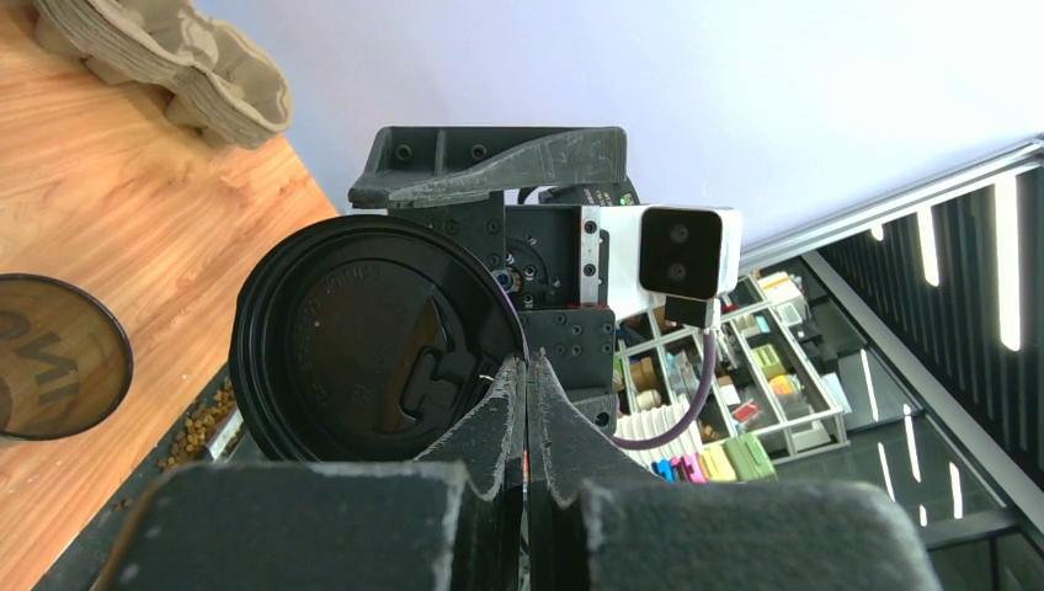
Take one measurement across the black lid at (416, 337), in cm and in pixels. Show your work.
True span ≈ 8.6 cm
Edge pixels: (233, 337), (523, 337)
Apparent span = 523 - 233 = 290 px
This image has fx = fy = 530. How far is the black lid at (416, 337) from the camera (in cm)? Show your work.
Distance from the camera = focal length * true span / apparent span = 530 * 8.6 / 290 = 15.7 cm
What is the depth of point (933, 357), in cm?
378.2
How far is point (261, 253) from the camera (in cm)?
58.2
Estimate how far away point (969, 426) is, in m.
3.530
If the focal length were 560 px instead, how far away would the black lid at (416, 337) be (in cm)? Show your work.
Distance from the camera = focal length * true span / apparent span = 560 * 8.6 / 290 = 16.6 cm
